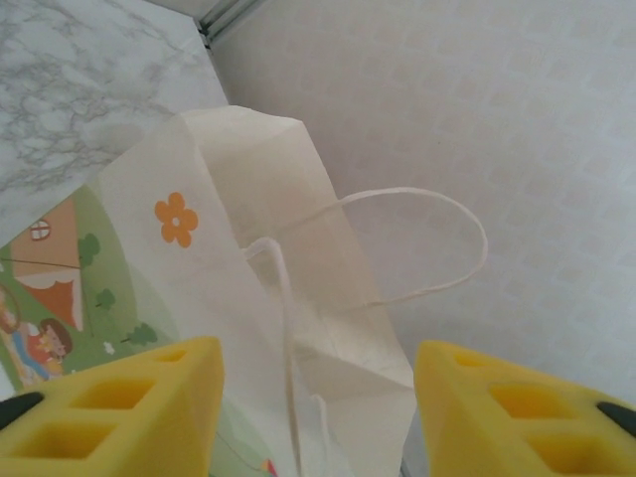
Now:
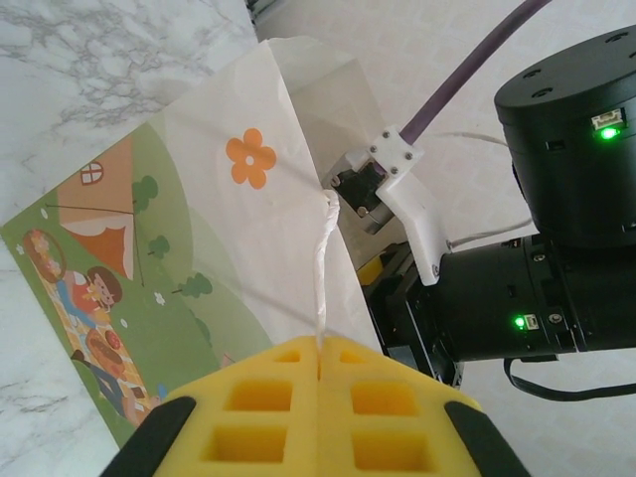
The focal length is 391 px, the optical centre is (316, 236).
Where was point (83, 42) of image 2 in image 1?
[18, 100]
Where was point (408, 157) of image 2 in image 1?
moved
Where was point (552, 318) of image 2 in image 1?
hidden
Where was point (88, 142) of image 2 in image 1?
[30, 208]
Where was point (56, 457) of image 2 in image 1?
out of view
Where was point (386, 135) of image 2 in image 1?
moved
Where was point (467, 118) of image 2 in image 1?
[428, 136]
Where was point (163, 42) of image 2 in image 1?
[108, 86]
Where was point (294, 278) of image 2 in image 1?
hidden
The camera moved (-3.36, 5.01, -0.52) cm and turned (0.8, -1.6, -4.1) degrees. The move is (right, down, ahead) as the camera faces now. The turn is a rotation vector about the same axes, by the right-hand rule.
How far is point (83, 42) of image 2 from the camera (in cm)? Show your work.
In image 1: (18, 100)
Lens distortion: small
Corrected for the turn = (18, 100) rotated by (-0.8, 1.6, 4.1) degrees = (46, 89)
Parallax in y = 89 - 42 = 47 px
Pixels from centre = 89 - 236 = -147 px
Depth = (focal length · move down - pixels from centre · move ahead) / parallax = (391 · 5.01 - (-147) · (-0.52)) / 47 = (1958.91 - 76.44) / 47 = 1882.47 / 47 = 40.1 cm
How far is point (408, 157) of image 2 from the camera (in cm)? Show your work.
In image 1: it moved, so can't triangulate
Depth by eye ≈ 18.1 cm
